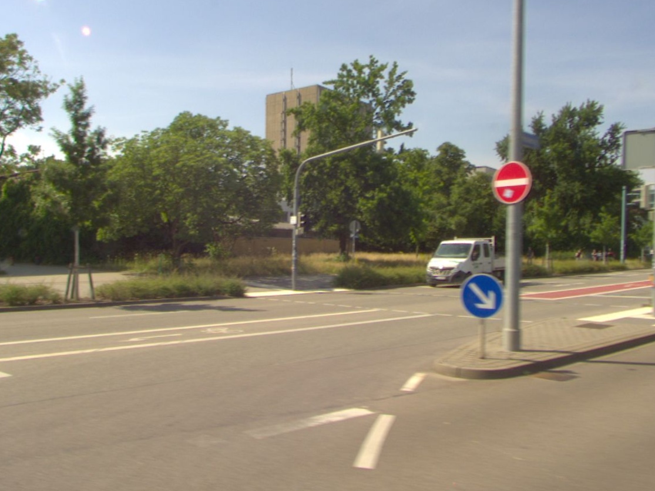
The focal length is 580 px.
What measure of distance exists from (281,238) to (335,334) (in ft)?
130

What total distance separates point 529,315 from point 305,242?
3921 cm

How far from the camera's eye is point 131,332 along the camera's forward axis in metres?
11.5

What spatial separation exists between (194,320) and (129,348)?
4618 mm

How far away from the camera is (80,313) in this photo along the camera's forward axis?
15.0 m

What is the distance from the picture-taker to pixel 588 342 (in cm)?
992

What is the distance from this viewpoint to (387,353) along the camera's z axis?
30.6ft

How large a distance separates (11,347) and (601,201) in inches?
3045

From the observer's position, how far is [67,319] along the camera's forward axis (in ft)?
44.7

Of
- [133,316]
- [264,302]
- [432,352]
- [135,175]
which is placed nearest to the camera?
[432,352]

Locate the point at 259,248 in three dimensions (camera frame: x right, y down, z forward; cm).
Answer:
(-583, 21, 4872)

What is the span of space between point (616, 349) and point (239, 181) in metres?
19.6

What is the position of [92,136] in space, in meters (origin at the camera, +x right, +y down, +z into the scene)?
(-7.71, -3.43, 18.28)

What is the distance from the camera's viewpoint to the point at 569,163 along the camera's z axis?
2743 inches

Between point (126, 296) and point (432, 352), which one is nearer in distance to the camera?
point (432, 352)

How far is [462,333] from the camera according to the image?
39.5 feet

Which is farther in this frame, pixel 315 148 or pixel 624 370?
pixel 315 148

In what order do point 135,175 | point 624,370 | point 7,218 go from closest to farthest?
point 624,370 < point 135,175 < point 7,218

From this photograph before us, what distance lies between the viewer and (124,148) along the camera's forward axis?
86.8ft

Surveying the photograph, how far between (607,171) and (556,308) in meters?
58.9

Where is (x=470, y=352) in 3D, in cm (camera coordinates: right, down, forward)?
(202, 148, 851)

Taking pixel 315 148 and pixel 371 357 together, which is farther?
pixel 315 148

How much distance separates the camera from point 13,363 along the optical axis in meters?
7.72
